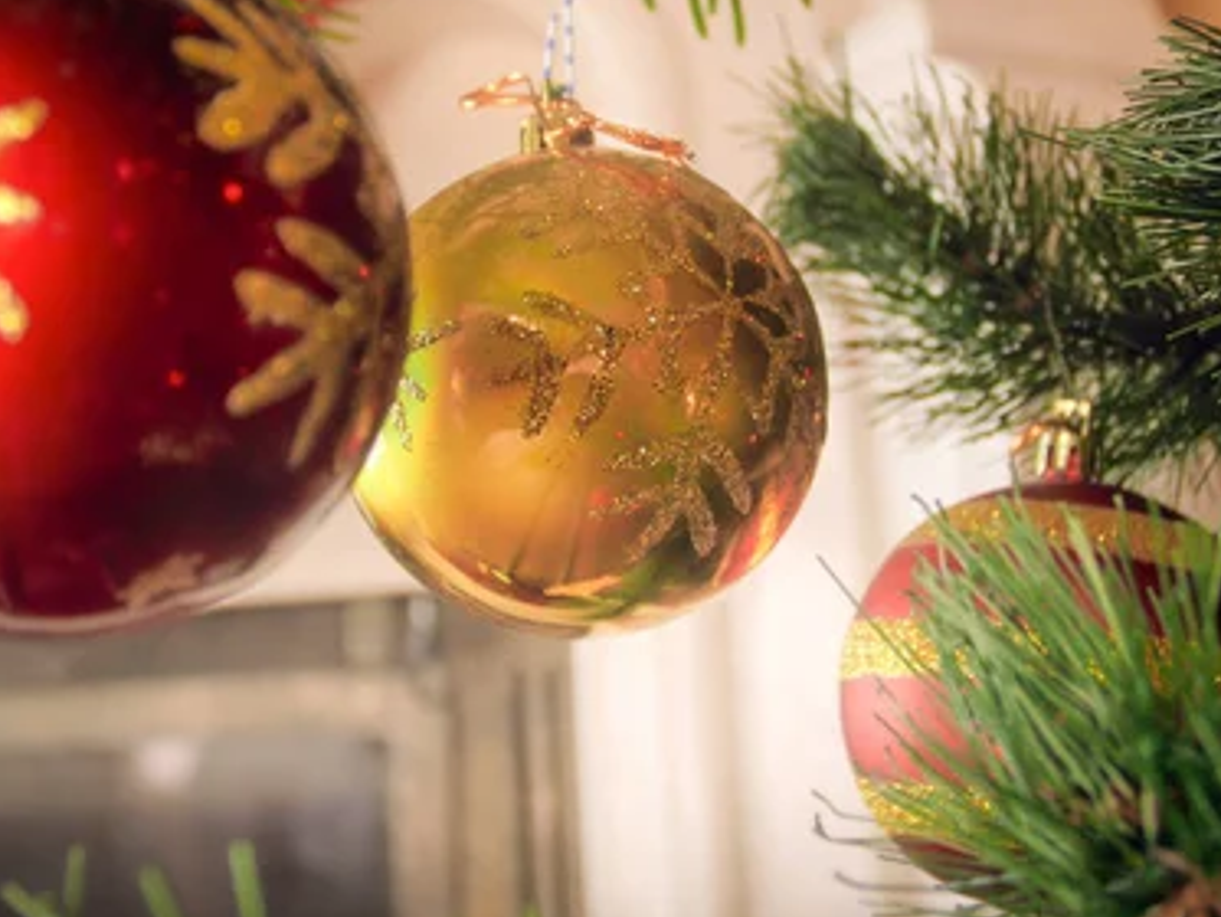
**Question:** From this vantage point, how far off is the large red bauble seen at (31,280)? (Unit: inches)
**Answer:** 7.9

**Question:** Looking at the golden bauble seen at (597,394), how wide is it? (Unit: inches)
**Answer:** 2.6

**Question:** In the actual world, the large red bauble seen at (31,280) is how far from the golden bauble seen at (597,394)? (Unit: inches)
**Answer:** 3.5

